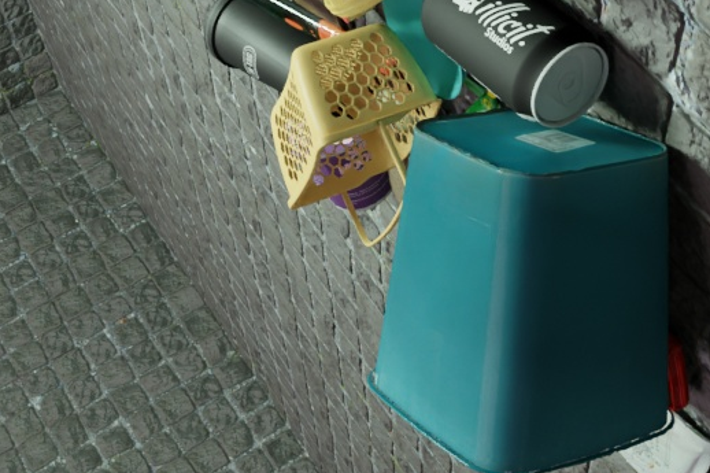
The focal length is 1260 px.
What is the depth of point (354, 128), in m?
1.09
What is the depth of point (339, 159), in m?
1.37
